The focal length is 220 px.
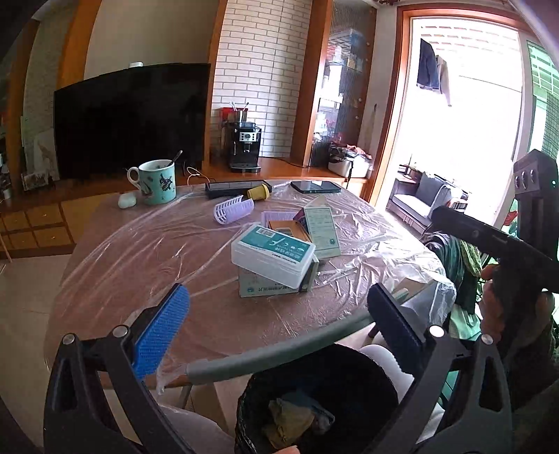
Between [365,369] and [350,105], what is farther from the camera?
[350,105]

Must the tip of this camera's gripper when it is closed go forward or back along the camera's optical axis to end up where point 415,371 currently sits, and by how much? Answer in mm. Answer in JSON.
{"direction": "back", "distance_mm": 80}

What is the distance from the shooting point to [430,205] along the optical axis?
2156 millimetres

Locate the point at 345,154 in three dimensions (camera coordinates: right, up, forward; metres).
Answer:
(0.554, 0.598, 1.612)

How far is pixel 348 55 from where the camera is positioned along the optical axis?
1384mm

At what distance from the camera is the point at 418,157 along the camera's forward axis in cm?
267.3

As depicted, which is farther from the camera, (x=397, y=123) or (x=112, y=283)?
(x=397, y=123)

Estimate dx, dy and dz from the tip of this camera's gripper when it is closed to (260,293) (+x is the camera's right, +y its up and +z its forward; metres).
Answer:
(-0.020, -0.045, 0.121)

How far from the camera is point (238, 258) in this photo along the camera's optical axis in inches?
8.72

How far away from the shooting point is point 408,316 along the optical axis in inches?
2.80

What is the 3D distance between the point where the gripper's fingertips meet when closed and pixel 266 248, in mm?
88

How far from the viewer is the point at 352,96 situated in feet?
5.396

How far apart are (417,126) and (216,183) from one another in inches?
130.29

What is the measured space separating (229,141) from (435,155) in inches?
112.66

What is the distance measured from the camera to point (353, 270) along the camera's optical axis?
31.7cm

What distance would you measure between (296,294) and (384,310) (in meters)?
0.188

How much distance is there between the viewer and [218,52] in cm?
126.7

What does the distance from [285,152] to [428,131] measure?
2299 mm

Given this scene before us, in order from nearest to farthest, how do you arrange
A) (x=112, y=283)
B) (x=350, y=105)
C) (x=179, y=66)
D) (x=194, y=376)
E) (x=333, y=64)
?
(x=194, y=376) → (x=112, y=283) → (x=179, y=66) → (x=333, y=64) → (x=350, y=105)

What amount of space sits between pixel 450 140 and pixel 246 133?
2.794 meters

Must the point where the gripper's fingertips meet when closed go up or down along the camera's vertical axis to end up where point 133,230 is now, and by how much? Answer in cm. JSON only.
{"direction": "up", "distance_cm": 3.1}

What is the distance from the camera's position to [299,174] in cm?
160.5

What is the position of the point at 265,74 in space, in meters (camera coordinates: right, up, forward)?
(-0.105, 1.316, 1.499)

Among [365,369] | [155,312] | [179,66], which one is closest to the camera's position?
[155,312]

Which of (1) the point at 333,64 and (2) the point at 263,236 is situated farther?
(1) the point at 333,64

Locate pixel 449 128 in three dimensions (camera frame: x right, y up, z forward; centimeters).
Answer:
(237.3, 137.4, 200.8)

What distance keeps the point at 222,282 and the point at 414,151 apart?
11.560ft
